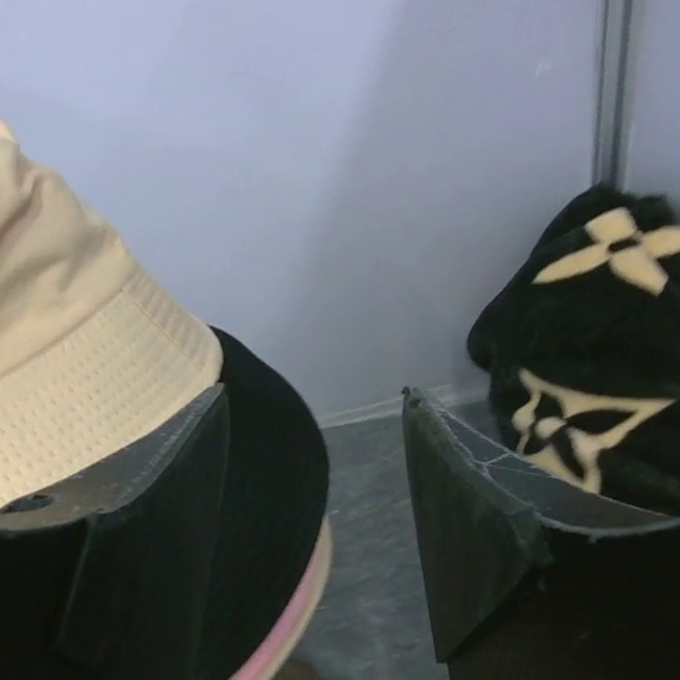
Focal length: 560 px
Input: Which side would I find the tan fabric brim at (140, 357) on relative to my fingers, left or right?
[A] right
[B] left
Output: B
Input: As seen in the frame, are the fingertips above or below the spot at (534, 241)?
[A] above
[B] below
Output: B
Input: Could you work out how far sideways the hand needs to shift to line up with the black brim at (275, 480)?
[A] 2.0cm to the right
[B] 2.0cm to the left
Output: B
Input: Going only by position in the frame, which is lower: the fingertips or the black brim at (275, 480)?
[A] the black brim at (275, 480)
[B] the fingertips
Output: A
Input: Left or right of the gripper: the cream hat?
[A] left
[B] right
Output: A
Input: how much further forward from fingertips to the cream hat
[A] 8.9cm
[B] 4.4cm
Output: B
